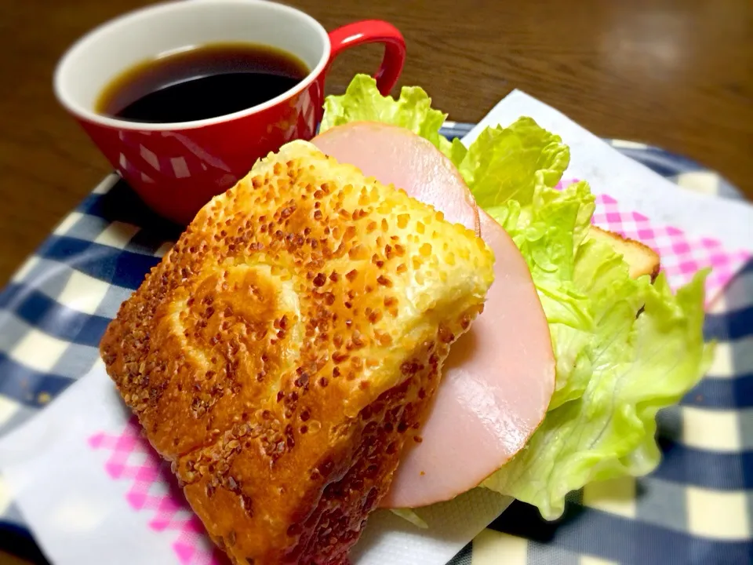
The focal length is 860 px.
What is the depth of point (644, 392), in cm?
25.9
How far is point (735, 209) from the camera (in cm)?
32.7
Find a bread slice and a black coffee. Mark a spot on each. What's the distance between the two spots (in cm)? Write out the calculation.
Bread slice: at (630, 252), depth ≈ 31.0 cm
Black coffee: at (201, 82), depth ≈ 32.2 cm
Difference across the image ≈ 16.9 cm
Depth difference = 32.2 − 31.0 = 1.2 cm
Distance = √(difference across the image² + depth difference²) = √(16.9² + 1.2²) = 16.9 cm
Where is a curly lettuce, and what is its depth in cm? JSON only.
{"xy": [576, 298], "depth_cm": 27.5}
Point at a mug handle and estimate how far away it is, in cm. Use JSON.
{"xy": [373, 37], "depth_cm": 31.8}
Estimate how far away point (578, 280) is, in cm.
28.8
